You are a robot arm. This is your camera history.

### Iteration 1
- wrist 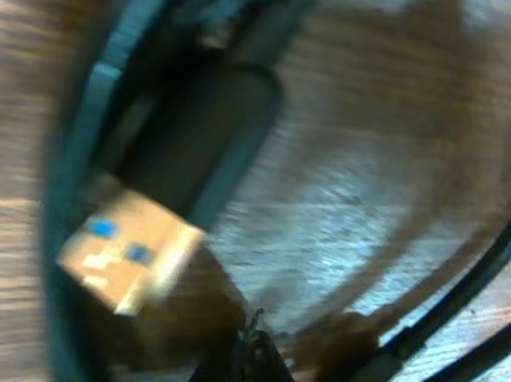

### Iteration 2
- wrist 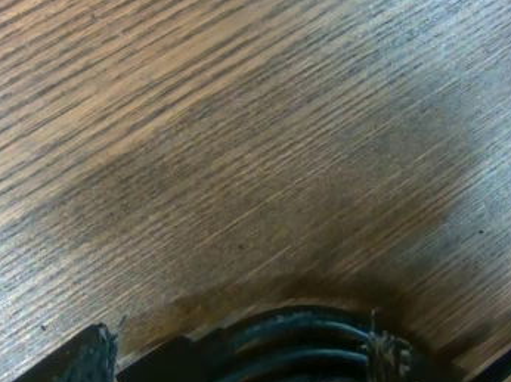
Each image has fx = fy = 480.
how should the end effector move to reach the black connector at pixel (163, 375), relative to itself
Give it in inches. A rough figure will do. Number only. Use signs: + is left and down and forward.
[1, 1, 1]

